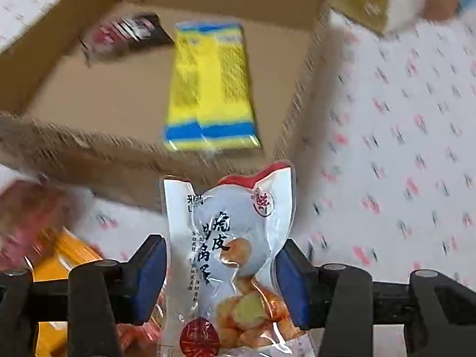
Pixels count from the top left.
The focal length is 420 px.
Operator: How far does the dark packet at (124, 33) extend at its longest?
1. 41.0 centimeters 2. 89.8 centimeters 3. 8.5 centimeters 4. 18.7 centimeters
Robot: 3
Operator: distance from the egg pouch at (231, 260) to the dark packet at (124, 33)?
1. 148.5 centimeters 2. 32.1 centimeters 3. 319.5 centimeters 4. 69.0 centimeters
Robot: 2
Operator: Which is farther away in this picture, the yellow pack at (211, 86) or the egg pouch at (231, 260)?
1. the egg pouch 2. the yellow pack
Robot: 2
